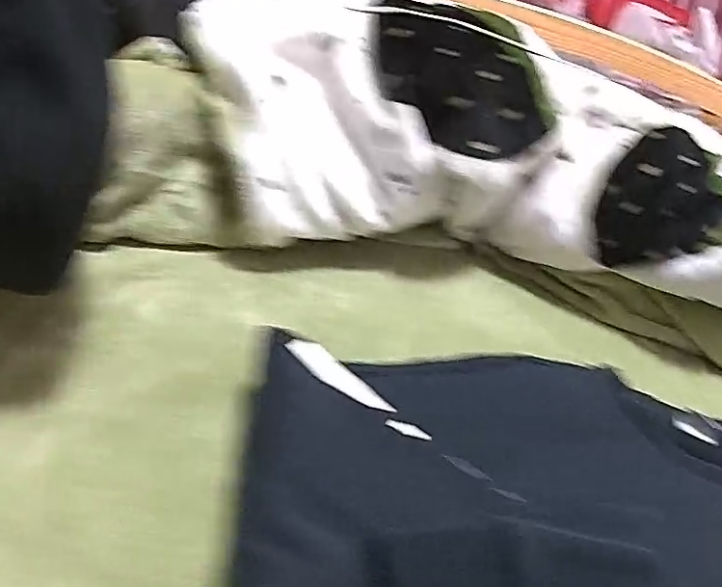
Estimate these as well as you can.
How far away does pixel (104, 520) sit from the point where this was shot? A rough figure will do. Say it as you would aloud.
two hundred fifty-four millimetres
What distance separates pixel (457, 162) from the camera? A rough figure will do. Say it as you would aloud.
four hundred forty-four millimetres
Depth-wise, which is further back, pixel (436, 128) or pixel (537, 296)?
pixel (537, 296)
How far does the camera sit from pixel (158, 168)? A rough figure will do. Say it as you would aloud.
four hundred sixty-five millimetres
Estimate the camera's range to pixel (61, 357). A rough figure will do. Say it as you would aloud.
three hundred fifty-two millimetres
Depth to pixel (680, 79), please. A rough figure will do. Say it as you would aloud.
seven hundred sixty-three millimetres
